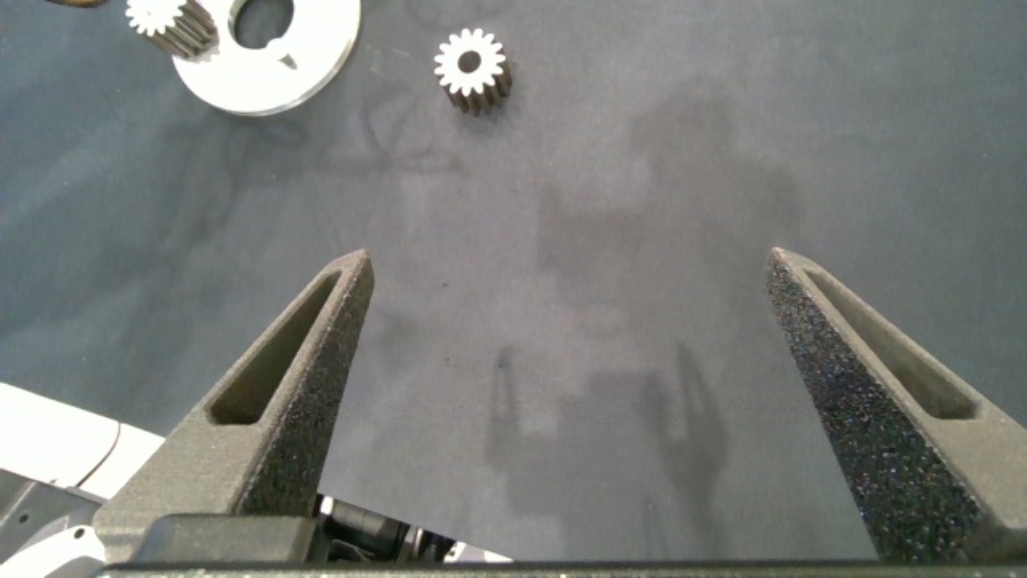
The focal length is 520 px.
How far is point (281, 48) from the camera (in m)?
0.327
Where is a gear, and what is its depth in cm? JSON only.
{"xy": [472, 71], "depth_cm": 31.3}
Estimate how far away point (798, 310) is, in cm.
11.1
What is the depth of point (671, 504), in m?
0.280
